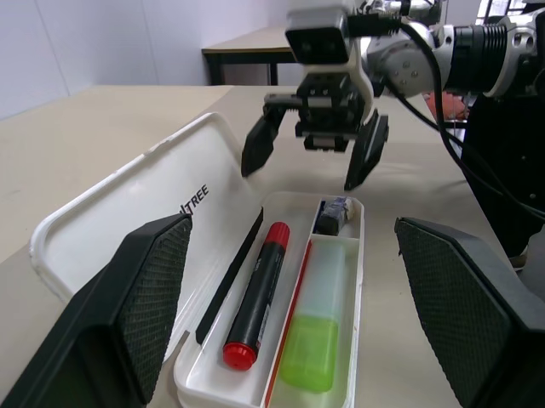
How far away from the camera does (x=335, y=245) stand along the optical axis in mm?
261

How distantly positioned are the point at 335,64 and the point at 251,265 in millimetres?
163

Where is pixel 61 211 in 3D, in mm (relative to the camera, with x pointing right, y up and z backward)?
(-90, -2, -143)

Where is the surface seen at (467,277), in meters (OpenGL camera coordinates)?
(0.039, -0.014, -0.067)

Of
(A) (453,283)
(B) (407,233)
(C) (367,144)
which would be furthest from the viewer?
(C) (367,144)

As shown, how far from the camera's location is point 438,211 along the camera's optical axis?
30.1 centimetres

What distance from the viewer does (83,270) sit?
14.5cm

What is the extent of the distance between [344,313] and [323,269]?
0.038m

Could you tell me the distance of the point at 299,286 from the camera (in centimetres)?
22.7

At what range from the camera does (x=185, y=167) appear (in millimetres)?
220

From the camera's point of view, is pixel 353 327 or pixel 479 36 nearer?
pixel 353 327

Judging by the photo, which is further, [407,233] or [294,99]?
[294,99]

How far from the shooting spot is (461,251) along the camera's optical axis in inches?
2.79

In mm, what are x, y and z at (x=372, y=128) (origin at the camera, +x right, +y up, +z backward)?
(71, 56, -240)

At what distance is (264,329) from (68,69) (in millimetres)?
789

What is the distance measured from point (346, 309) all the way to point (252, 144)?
13.9 centimetres

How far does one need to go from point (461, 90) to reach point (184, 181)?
26.8cm

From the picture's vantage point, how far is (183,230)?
95 millimetres

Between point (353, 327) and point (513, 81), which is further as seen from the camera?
point (513, 81)

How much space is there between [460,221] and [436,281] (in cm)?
24.2

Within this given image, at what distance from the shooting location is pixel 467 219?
11.42 inches

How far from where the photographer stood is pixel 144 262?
6.8 cm

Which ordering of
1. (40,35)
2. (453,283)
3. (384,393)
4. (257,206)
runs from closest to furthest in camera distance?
(453,283) < (384,393) < (257,206) < (40,35)
